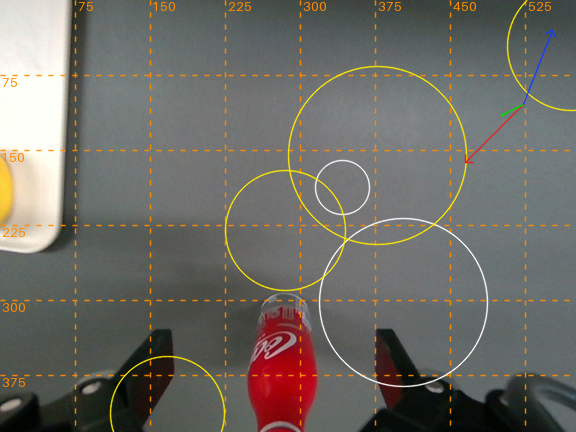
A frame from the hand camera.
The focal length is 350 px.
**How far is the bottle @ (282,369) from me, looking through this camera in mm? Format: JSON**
{"answer_mm": 222}

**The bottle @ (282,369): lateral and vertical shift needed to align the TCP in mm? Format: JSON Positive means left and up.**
{"left_mm": -3, "up_mm": -53}

